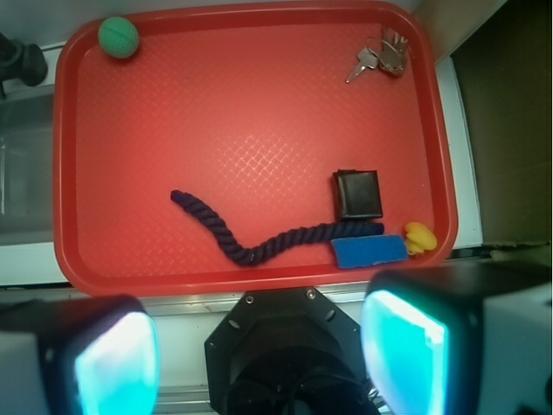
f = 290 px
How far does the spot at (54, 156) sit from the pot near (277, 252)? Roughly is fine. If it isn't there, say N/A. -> N/A
From the camera, how far is the spot at (369, 264)? Roughly is fine. -> 28 cm
